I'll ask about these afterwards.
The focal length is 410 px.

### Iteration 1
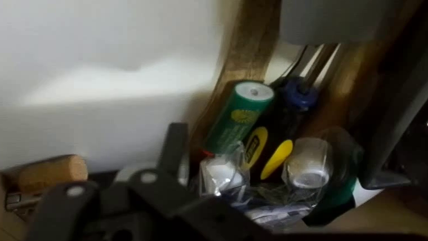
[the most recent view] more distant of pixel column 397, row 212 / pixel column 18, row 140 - pixel column 397, row 212

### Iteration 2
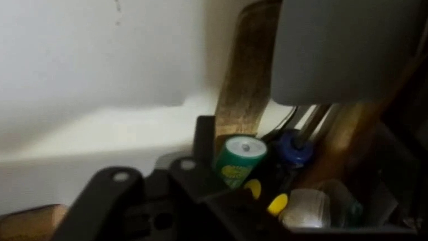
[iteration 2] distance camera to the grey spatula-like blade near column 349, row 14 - 137 millimetres
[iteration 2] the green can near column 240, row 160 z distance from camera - 220 millimetres
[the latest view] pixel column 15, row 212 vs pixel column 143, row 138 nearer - pixel column 143, row 138
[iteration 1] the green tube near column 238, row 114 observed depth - 241 millimetres
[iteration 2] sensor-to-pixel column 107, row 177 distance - 114 millimetres
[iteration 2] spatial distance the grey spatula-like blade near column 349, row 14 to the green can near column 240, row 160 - 106 millimetres
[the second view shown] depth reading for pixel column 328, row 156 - 238 millimetres
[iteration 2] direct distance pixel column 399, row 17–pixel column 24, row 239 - 268 millimetres
